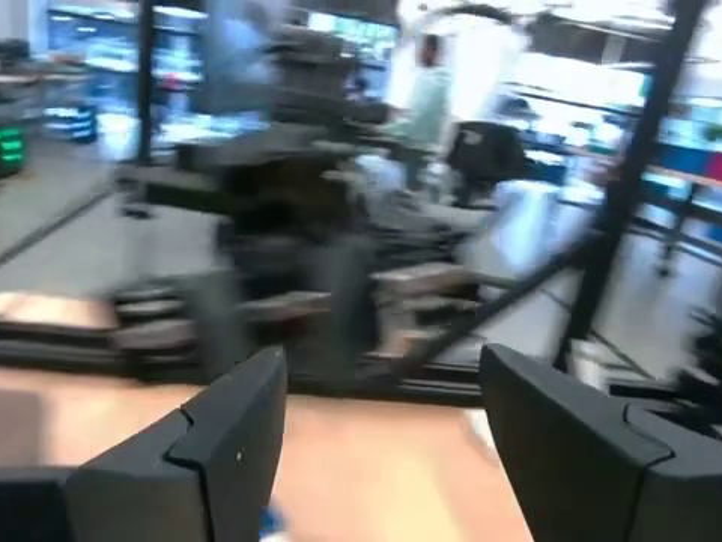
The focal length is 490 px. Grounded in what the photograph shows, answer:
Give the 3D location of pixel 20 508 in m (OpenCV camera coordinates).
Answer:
(-0.025, 0.017, 0.034)

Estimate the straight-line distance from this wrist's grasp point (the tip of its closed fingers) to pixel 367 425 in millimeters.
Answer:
447

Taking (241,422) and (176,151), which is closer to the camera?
(241,422)

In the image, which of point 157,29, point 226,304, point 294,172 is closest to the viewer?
point 226,304

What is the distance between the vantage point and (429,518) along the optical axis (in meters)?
0.426

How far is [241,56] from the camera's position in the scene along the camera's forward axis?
0.899 metres

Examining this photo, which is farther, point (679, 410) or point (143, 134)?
point (143, 134)

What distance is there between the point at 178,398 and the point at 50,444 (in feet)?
0.410

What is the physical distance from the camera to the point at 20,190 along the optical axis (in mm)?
3652

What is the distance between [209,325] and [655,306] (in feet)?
13.263

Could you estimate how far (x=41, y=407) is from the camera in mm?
456

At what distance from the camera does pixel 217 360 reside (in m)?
0.224

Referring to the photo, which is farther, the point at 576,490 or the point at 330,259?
the point at 330,259

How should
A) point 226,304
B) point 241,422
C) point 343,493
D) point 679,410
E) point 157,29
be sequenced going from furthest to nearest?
point 157,29 > point 679,410 > point 343,493 > point 226,304 > point 241,422

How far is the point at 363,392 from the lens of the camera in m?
0.573

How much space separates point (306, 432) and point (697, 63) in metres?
0.535

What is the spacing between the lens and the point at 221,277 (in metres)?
0.228

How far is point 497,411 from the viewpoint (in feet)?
0.319

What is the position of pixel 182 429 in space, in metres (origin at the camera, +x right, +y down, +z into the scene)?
(-0.025, 0.022, 0.066)

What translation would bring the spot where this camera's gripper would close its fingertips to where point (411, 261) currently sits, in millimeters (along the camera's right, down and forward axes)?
(23, -25, 155)

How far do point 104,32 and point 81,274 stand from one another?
313.7 centimetres

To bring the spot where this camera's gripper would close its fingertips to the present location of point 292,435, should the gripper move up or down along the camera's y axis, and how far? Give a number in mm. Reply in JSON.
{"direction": "down", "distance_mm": 148}

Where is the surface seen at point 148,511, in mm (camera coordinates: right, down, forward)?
(-20, 23, 44)

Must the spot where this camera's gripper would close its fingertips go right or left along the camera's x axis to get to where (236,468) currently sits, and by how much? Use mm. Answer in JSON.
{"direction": "left", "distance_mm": 22}

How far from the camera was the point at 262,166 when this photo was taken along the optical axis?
0.245 m

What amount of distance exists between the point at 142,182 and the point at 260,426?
907 millimetres

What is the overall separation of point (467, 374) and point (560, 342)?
0.120 meters
